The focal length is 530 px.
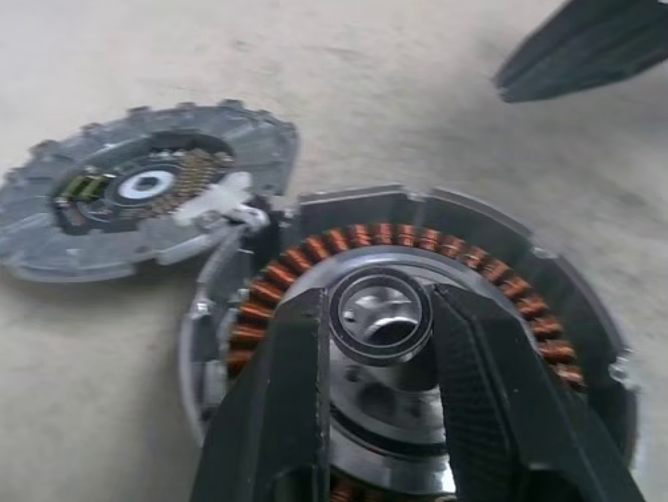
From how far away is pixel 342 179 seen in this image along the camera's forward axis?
0.175 metres

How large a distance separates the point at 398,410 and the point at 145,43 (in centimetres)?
19.7

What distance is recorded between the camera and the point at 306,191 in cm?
17.0

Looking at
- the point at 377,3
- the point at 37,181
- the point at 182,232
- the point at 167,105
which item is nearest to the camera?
the point at 182,232

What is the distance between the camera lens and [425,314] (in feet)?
0.349

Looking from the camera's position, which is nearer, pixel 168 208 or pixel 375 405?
pixel 375 405

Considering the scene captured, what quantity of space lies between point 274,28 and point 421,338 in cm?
18.8

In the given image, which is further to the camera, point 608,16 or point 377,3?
point 377,3

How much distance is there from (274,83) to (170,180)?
0.083 metres

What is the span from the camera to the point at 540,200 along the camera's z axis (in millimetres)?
177

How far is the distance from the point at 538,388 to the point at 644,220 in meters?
0.137

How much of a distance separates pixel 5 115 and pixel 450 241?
166 millimetres

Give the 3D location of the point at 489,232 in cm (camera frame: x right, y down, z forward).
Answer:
(3.9, -0.5, 13.2)

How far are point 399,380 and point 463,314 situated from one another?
2.6cm

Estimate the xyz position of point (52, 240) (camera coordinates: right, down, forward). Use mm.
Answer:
(-70, -3, 127)

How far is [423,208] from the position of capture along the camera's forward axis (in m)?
0.135

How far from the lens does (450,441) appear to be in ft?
0.281

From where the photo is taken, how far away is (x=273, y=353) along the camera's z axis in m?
0.075

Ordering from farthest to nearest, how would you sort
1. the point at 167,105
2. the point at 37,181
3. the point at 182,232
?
the point at 167,105, the point at 37,181, the point at 182,232

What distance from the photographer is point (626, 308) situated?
0.491 ft

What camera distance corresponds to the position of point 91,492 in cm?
10.7

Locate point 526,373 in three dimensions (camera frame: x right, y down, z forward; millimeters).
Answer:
(25, 16, 69)
